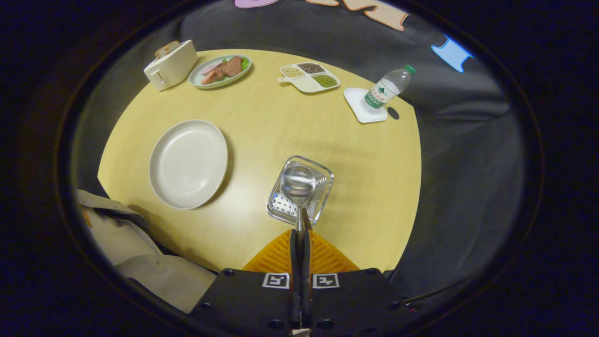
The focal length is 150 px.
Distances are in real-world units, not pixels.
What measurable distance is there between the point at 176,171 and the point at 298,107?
349mm

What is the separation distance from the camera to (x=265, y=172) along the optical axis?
0.314 metres

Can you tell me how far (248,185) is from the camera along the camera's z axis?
303mm

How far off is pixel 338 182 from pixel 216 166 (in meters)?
0.266

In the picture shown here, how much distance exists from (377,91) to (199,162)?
0.460 meters

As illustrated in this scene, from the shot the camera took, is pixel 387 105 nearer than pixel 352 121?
No

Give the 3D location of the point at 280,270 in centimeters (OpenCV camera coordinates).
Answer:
(-1.4, 6.8, 7.6)

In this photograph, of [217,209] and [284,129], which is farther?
[284,129]

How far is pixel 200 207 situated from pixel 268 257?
267 mm

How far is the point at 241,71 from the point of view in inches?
13.20

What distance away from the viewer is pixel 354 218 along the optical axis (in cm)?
32.6

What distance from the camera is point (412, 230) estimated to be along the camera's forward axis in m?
0.344

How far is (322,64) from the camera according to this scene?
42.7cm

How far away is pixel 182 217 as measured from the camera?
0.258 meters

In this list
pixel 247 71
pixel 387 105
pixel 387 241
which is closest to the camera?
pixel 387 241

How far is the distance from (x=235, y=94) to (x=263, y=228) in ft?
1.308

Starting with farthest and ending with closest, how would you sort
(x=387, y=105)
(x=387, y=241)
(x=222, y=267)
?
1. (x=387, y=105)
2. (x=387, y=241)
3. (x=222, y=267)

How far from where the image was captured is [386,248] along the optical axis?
32.4cm

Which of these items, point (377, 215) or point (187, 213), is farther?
point (377, 215)

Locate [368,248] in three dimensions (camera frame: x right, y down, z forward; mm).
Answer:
(165, 211, 317)

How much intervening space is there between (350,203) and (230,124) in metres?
0.354

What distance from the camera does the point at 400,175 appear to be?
368 mm

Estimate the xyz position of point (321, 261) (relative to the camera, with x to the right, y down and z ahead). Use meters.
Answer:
(0.013, 0.067, 0.087)
